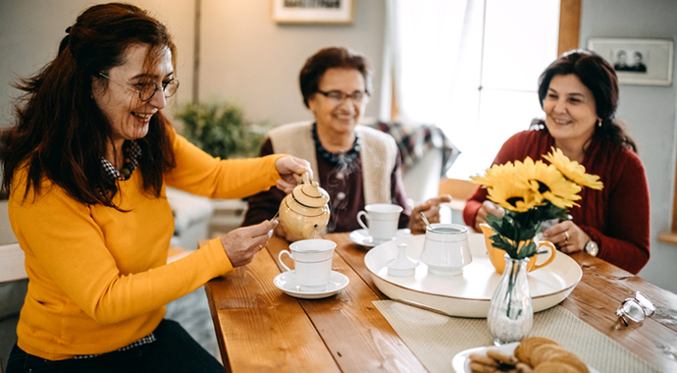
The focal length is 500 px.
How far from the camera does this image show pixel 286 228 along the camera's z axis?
50.5 inches

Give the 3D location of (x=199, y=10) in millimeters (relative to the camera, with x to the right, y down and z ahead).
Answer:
(-1011, -1283, 3672)

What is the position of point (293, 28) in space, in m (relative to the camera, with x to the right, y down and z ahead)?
(-0.32, -1.14, 3.64)

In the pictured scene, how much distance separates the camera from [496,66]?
2.82 meters

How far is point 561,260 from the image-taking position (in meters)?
1.33

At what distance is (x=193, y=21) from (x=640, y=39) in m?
2.83

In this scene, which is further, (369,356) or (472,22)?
(472,22)

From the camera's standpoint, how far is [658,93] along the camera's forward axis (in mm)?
2359

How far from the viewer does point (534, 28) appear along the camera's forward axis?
264 centimetres

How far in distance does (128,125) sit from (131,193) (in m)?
0.18

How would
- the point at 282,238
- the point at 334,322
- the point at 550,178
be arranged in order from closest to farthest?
the point at 550,178 → the point at 334,322 → the point at 282,238

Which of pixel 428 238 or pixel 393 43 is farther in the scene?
pixel 393 43

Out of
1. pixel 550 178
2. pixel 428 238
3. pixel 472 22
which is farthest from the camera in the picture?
pixel 472 22

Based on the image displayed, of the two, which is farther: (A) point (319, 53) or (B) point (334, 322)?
(A) point (319, 53)

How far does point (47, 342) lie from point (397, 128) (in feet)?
6.50

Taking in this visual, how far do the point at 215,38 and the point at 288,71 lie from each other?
592 millimetres

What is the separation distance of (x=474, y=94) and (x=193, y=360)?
223 centimetres

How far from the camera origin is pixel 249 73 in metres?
3.73

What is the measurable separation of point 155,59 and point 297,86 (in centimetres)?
250

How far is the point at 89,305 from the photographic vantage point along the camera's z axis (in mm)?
1086

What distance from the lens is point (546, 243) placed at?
114 cm

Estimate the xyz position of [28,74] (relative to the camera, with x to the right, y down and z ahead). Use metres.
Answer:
(-0.98, -0.36, 1.60)

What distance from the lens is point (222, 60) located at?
373 cm
